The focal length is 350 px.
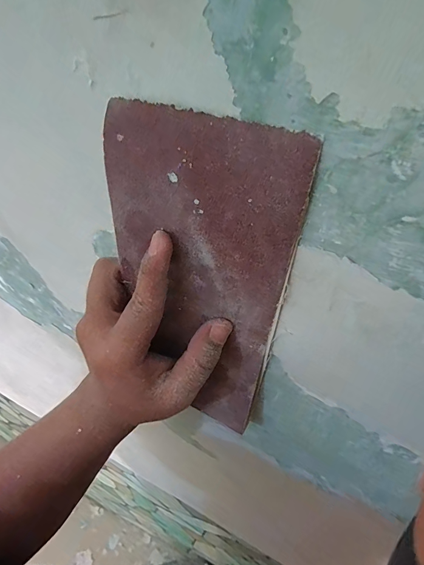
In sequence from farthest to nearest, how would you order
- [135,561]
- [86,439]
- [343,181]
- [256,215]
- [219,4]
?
[135,561] > [86,439] > [256,215] > [343,181] > [219,4]

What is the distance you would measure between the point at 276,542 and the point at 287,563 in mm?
41

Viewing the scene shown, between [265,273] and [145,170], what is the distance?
0.081m

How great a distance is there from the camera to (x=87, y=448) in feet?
0.931

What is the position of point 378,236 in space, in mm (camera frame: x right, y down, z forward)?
(73, -20, 153)

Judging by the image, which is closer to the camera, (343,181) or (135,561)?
(343,181)

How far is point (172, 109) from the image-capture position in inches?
5.89

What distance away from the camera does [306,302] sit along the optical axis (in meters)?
0.196

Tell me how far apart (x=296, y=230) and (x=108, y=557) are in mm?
1818

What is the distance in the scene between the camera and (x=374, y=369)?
0.207 m

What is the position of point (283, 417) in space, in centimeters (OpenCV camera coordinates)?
(6.1, 11.4, 29.4)

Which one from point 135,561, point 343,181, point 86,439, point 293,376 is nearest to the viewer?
point 343,181

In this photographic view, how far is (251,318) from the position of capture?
0.724 ft

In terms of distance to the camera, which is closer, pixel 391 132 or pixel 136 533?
pixel 391 132

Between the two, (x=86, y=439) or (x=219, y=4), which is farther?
(x=86, y=439)

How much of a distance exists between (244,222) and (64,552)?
1860 mm

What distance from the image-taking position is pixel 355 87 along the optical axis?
4.65 inches

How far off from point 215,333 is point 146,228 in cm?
8.2

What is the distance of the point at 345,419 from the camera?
25.2 centimetres

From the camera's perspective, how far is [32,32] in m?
0.287

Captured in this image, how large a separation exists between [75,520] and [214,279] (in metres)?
1.804

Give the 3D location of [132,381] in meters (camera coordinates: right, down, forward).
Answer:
(-0.051, 0.063, 0.221)

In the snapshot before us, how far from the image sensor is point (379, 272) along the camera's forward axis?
165mm
